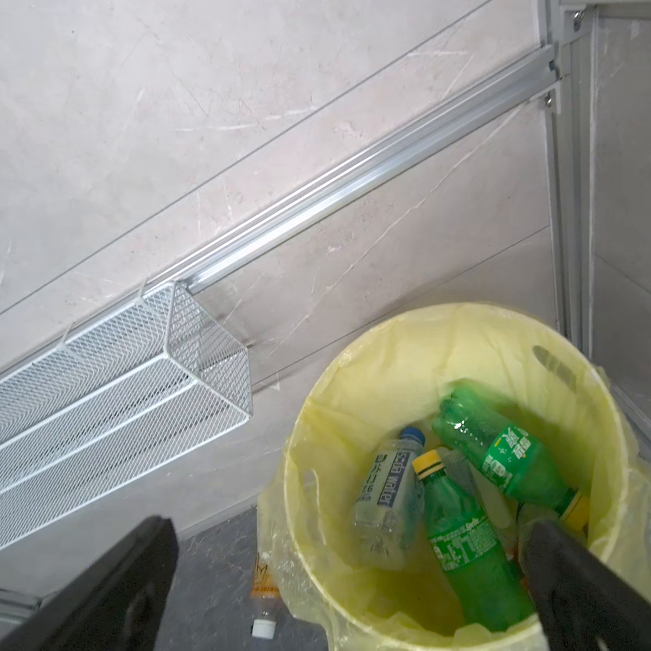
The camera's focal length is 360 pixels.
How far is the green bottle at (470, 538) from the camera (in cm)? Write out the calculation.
True span ≈ 5.8 cm
Edge pixels: (436, 557), (492, 527)
Span in the image = √((492 - 436)² + (557 - 527)²) = 64 px
Distance = focal length × true span / span in the image = 360 × 5.8 / 64 = 32.6 cm
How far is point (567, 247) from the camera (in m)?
0.47
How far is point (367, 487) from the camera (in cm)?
37.5
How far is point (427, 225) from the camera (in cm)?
44.2
